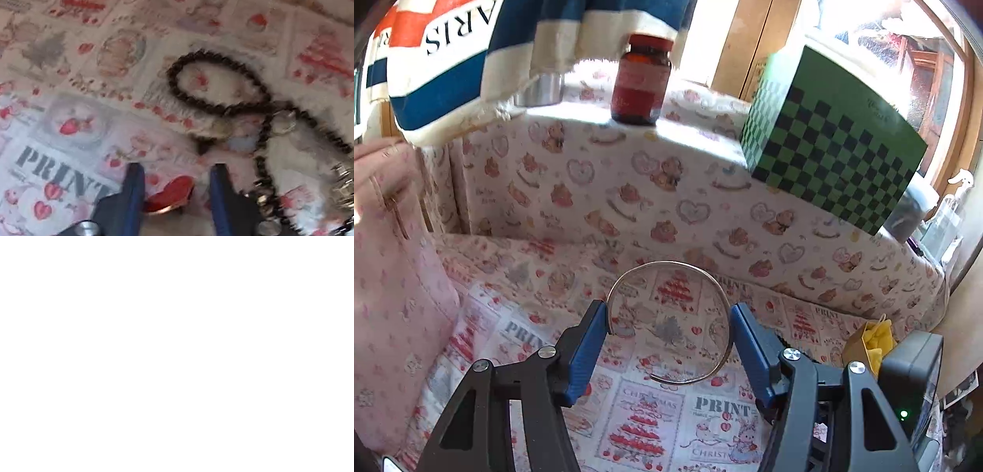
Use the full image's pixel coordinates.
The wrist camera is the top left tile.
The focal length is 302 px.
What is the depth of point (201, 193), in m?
0.127
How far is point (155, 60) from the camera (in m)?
0.170
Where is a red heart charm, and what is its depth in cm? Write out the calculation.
Position in the image: (172, 193)
Edge pixels: (146, 213), (194, 182)
Span in the image = √((194 - 146)² + (213 - 182)²) = 57 px
True span ≈ 2.4 cm
Depth = focal length × true span / span in the image = 302 × 2.4 / 57 = 12.7 cm
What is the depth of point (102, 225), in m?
0.077
